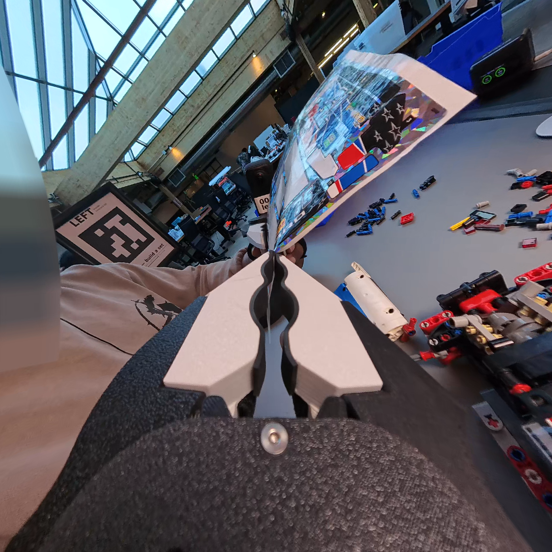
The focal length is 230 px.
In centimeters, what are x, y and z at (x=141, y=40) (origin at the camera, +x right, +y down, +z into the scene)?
(-273.7, -478.3, 469.6)

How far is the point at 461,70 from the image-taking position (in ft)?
1.62

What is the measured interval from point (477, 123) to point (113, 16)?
22.035 ft

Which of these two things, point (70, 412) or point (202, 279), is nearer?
point (70, 412)

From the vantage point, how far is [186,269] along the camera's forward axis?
1.816 feet

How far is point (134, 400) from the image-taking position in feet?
0.20

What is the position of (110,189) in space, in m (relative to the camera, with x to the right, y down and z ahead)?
(-0.541, -0.283, 0.758)

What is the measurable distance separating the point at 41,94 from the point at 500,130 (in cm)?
688.5

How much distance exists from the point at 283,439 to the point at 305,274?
0.07m

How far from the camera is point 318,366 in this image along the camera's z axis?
0.07 meters

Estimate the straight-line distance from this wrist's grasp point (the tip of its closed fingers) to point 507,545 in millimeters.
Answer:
134

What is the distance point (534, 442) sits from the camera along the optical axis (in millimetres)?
77

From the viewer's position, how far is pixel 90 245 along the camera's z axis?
0.70m

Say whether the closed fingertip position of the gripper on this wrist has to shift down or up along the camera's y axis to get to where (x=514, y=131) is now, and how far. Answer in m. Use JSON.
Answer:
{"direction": "up", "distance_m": 0.180}

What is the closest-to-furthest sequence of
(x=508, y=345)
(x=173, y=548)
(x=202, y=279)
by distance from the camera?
1. (x=173, y=548)
2. (x=508, y=345)
3. (x=202, y=279)

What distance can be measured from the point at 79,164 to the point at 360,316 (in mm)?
6497

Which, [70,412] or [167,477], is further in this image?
[70,412]

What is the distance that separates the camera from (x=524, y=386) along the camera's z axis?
10.0cm

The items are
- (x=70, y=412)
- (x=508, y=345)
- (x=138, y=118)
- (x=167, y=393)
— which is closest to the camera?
(x=167, y=393)

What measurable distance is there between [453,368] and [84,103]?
6.52 metres

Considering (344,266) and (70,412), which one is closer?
(70,412)

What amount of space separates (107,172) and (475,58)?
6.14 meters

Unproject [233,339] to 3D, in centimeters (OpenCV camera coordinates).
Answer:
(-1.4, 2.1, 7.7)

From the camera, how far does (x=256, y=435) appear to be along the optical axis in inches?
1.97

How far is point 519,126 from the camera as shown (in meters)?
0.31

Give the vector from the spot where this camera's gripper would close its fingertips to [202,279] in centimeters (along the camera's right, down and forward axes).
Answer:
(-16.8, 2.3, 37.3)

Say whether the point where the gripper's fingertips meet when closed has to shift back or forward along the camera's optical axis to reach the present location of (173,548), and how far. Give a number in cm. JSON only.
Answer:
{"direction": "back", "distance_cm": 11.6}
